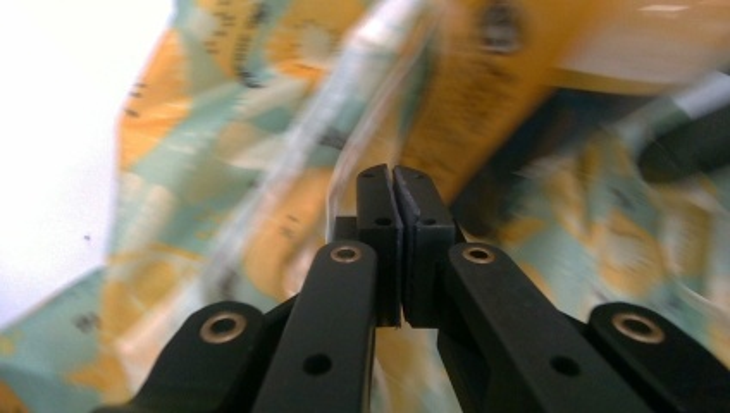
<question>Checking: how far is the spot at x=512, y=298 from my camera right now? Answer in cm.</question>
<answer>Maybe 6.3 cm.</answer>
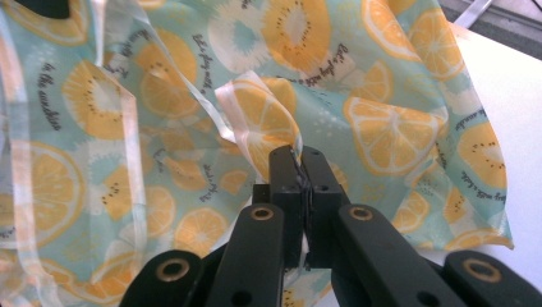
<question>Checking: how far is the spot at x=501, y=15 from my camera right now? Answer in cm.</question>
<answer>Maybe 129.0 cm.</answer>
